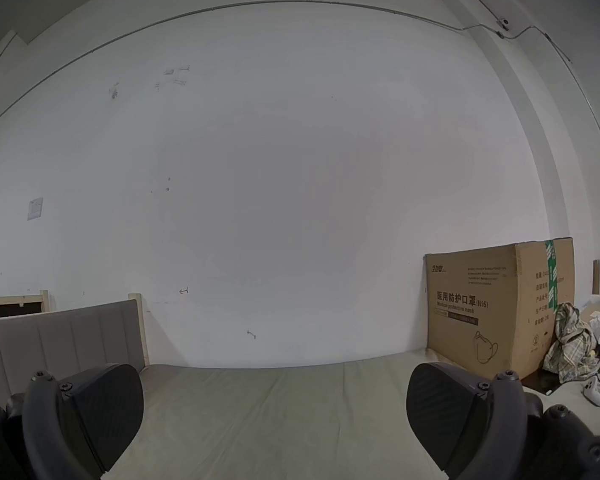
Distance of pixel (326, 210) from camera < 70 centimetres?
No.

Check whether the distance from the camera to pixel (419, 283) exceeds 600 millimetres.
Yes.

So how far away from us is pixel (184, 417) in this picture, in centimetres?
56.6 centimetres.

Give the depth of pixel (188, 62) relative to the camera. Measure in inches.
50.0 inches.

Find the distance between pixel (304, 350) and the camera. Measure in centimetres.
109.4 centimetres.

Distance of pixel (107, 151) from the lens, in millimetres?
1160 millimetres.

